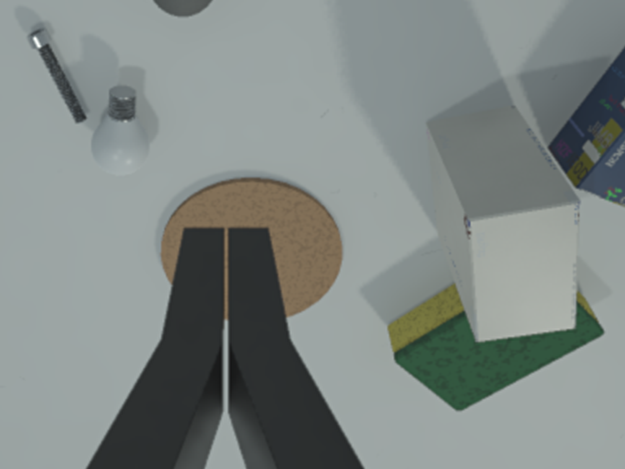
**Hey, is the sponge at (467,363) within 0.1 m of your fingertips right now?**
no

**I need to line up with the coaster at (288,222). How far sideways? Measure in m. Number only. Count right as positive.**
0.031

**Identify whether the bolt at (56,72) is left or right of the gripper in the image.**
left

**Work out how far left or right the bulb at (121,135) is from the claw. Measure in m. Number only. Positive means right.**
-0.046

